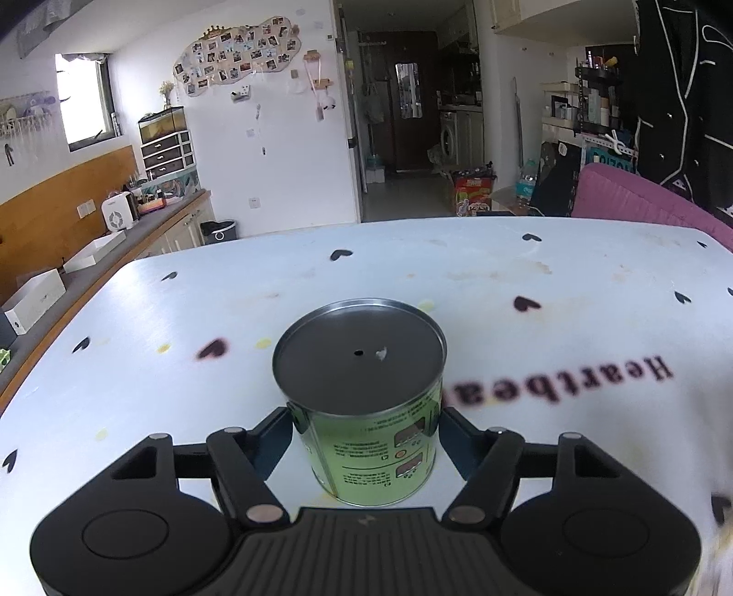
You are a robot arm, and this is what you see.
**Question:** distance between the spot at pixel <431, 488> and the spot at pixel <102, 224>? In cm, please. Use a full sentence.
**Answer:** A string stretched from the spot at pixel <431, 488> to the spot at pixel <102, 224> would measure 246.7cm.

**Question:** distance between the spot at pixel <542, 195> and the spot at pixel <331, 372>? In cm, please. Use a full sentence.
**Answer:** A string stretched from the spot at pixel <542, 195> to the spot at pixel <331, 372> would measure 193.2cm.

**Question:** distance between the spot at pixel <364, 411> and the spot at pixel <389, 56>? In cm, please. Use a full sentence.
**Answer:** A string stretched from the spot at pixel <364, 411> to the spot at pixel <389, 56> would measure 439.4cm.

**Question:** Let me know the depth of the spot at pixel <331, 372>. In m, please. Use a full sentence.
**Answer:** From the viewpoint of this photo, the spot at pixel <331, 372> is 0.130m away.

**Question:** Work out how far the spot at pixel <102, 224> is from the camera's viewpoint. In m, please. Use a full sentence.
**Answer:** In this image, the depth of the spot at pixel <102, 224> is roughly 1.678m.

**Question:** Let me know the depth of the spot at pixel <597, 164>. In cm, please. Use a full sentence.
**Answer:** The distance from the camera to the spot at pixel <597, 164> is 84.0cm.

